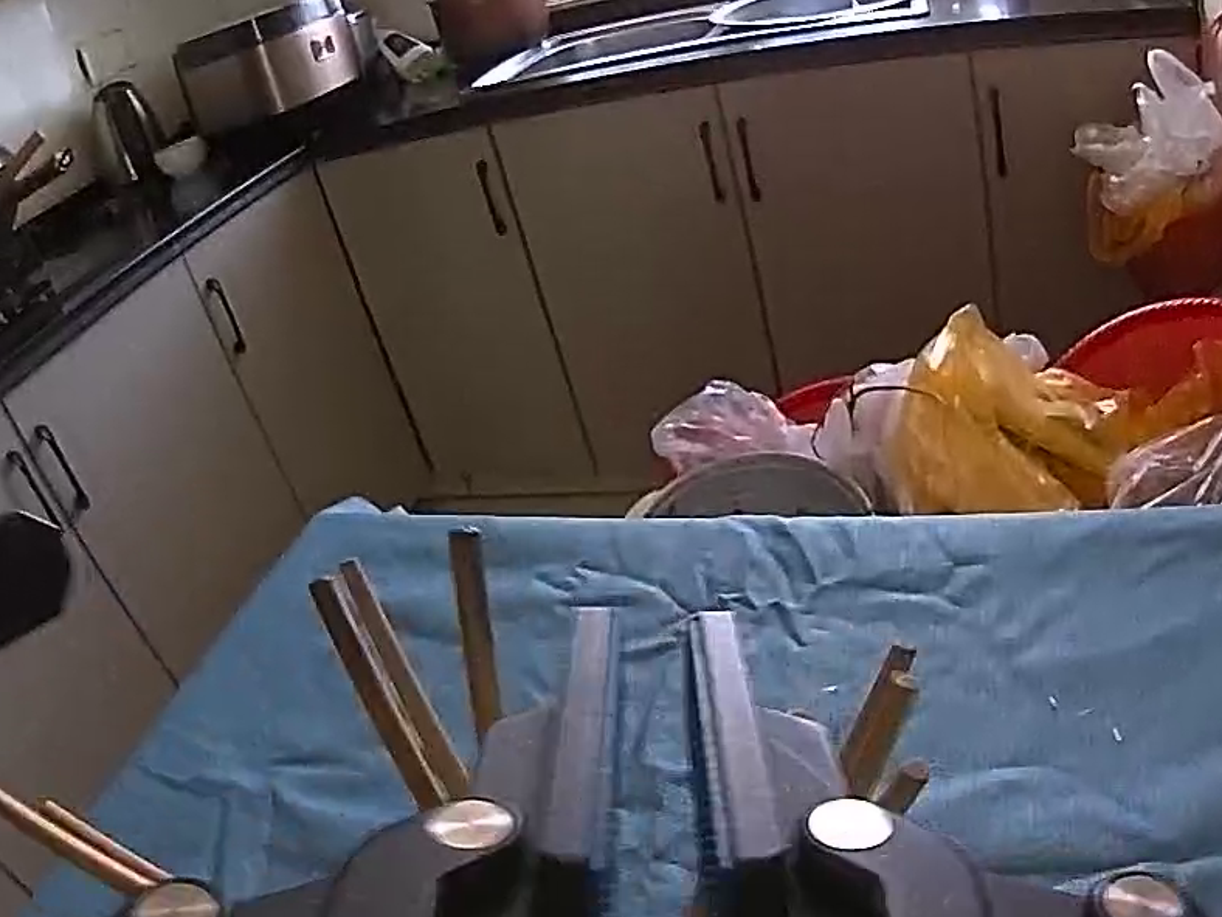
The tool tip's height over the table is 0.24 m.
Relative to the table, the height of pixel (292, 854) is 0.00 m.
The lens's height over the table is 0.34 m.
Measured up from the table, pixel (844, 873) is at 0.27 m.
